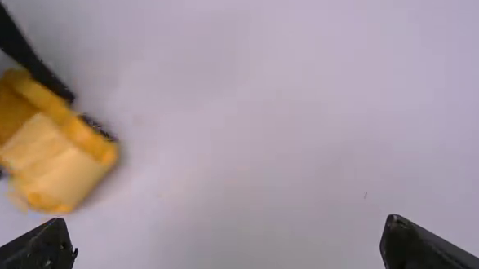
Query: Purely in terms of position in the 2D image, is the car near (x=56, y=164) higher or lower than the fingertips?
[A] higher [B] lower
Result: A
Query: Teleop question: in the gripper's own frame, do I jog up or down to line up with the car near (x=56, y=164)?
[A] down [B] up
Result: A
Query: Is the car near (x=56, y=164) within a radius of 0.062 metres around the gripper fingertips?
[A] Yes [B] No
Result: B
